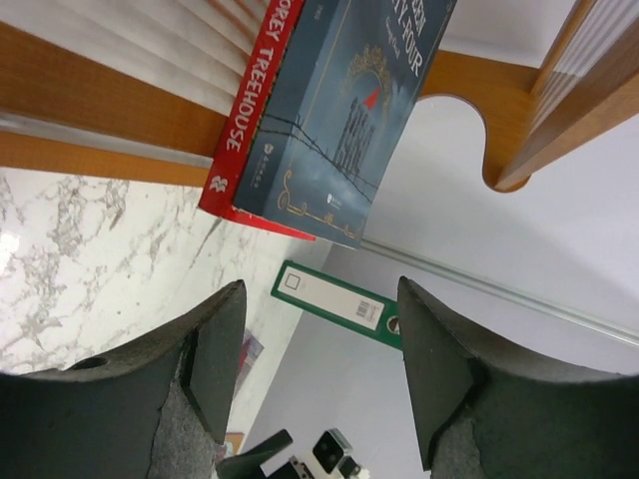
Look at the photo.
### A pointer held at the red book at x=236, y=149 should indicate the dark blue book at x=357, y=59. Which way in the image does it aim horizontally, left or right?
right

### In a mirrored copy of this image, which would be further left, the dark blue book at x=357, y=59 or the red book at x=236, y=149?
the dark blue book

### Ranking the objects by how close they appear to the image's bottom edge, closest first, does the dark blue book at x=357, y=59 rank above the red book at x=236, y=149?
no

